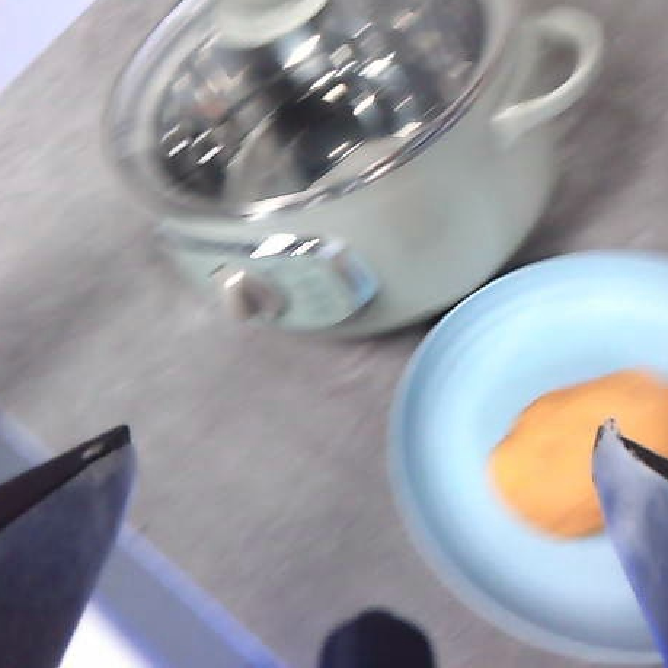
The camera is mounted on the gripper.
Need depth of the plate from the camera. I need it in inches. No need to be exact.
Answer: The plate sits about 14 inches away.
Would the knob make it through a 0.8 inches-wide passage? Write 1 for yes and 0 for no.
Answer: 0
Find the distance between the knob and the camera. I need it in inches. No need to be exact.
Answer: Roughly 13 inches from the viewpoint.
